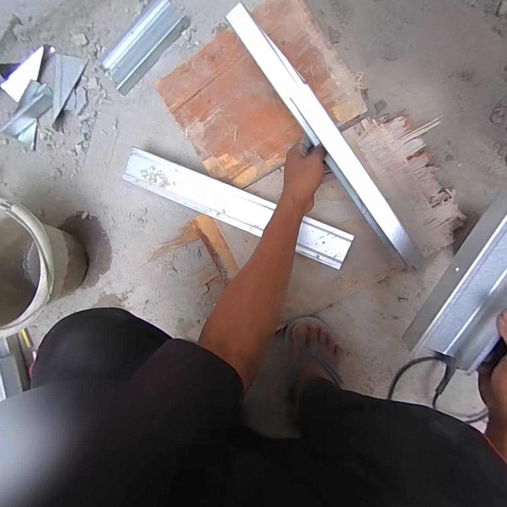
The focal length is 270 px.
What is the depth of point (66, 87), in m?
0.630
